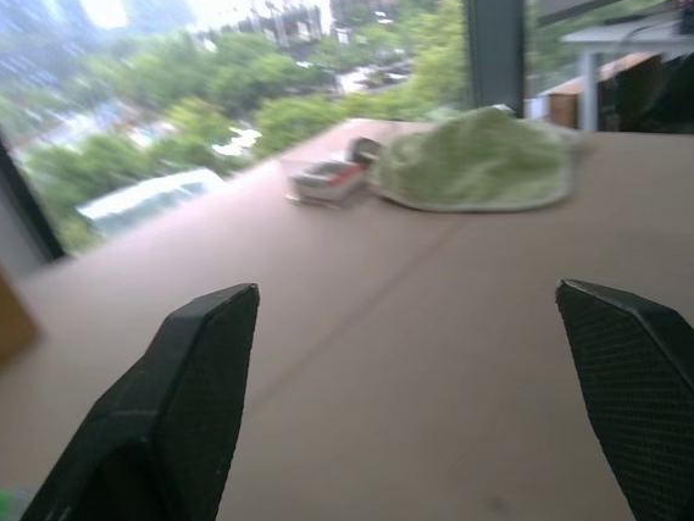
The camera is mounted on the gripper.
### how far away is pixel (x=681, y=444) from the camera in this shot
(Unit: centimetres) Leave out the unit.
6.3

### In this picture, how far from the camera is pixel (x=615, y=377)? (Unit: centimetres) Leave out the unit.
7.9

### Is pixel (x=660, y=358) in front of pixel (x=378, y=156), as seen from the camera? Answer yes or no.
Yes.

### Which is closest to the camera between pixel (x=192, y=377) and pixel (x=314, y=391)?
pixel (x=192, y=377)

